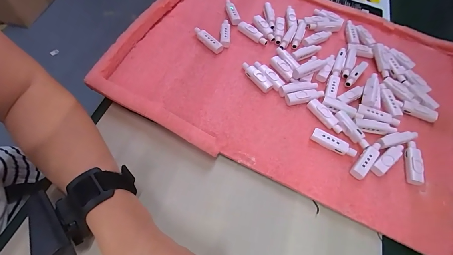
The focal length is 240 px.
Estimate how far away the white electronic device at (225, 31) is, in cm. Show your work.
Opposite edges: (225, 19), (224, 47)
Physical size ~ 4.6 cm
Size in the image = sqrt((225 - 224)**2 + (47 - 19)**2) = 28 px
Depth = focal length * physical size / size in the image = 240 * 4.6 / 28 = 39.4 cm
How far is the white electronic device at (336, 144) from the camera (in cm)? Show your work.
Opposite edges: (312, 133), (356, 155)
Physical size ~ 6.2 cm
Size in the image = sqrt((356 - 312)**2 + (155 - 133)**2) = 49 px
Depth = focal length * physical size / size in the image = 240 * 6.2 / 49 = 30.4 cm
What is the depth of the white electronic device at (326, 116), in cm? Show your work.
Opposite edges: (310, 100), (341, 131)
Physical size ~ 5.9 cm
Size in the image = sqrt((341 - 310)**2 + (131 - 100)**2) = 44 px
Depth = focal length * physical size / size in the image = 240 * 5.9 / 44 = 32.2 cm
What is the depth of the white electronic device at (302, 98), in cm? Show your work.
Opposite edges: (285, 100), (324, 92)
Physical size ~ 5.6 cm
Size in the image = sqrt((324 - 285)**2 + (100 - 92)**2) = 40 px
Depth = focal length * physical size / size in the image = 240 * 5.6 / 40 = 33.6 cm
